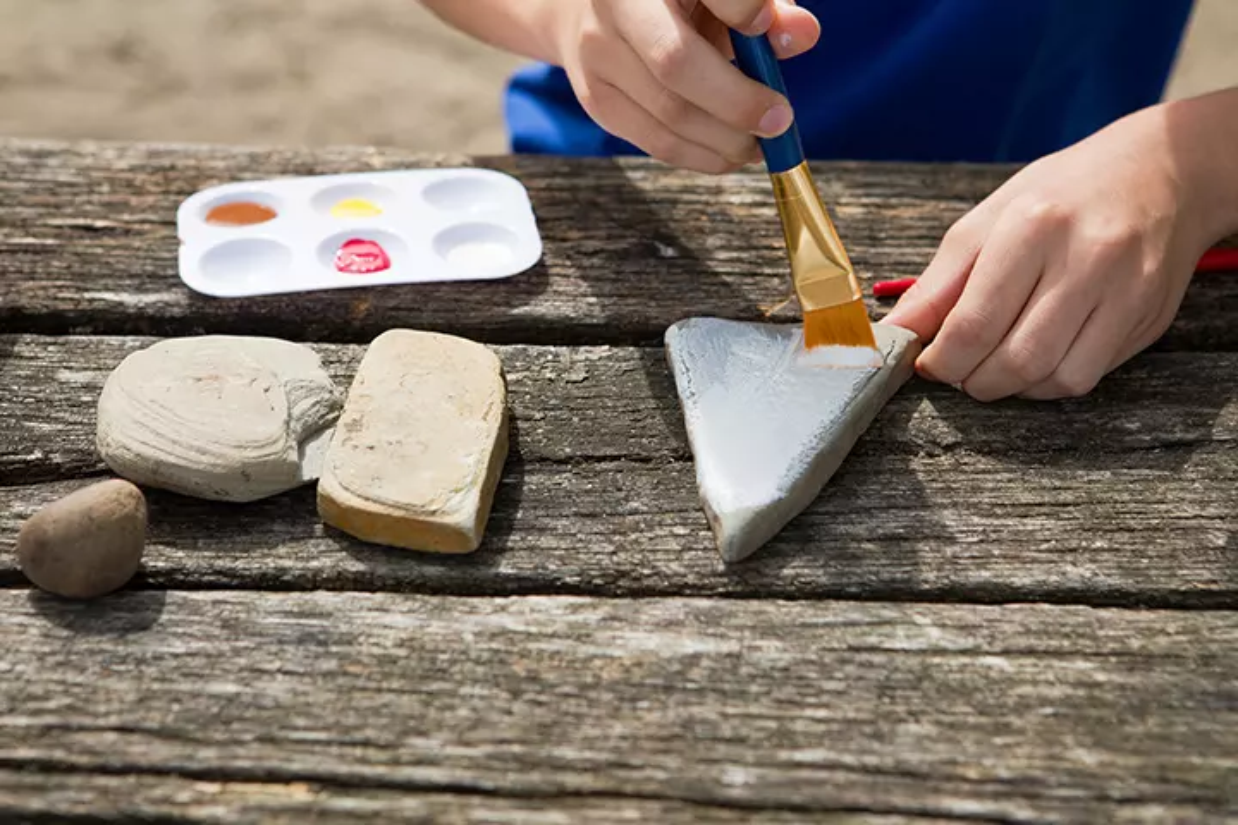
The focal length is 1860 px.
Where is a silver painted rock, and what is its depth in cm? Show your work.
Location: (772, 416)
Edge pixels: (702, 502), (874, 325)
Apparent size = sqrt((874 - 702)^2 + (502 - 325)^2) = 247 px
Actual size ≈ 9.6 cm
Distance from the camera = focal length * actual size / apparent size = 1860 * 9.6 / 247 = 72.3 cm
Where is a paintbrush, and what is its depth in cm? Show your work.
Location: (807, 224)
Edge pixels: (745, 35), (879, 365)
Apparent size = sqrt((879 - 745)^2 + (365 - 35)^2) = 356 px
Actual size ≈ 14.5 cm
Distance from the camera = focal length * actual size / apparent size = 1860 * 14.5 / 356 = 75.8 cm
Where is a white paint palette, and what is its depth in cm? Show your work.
Location: (356, 231)
Edge pixels: (181, 241), (535, 220)
Apparent size = sqrt((535 - 181)^2 + (241 - 220)^2) = 355 px
Actual size ≈ 16.2 cm
Distance from the camera = focal length * actual size / apparent size = 1860 * 16.2 / 355 = 84.9 cm
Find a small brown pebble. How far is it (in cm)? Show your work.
Location: (85, 540)
Edge pixels: (26, 576), (145, 506)
Apparent size = sqrt((145 - 26)^2 + (576 - 506)^2) = 138 px
Actual size ≈ 5.0 cm
Distance from the camera = focal length * actual size / apparent size = 1860 * 5.0 / 138 = 67.4 cm
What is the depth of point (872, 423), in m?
0.748
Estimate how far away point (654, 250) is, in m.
0.843
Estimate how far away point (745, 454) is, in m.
0.706
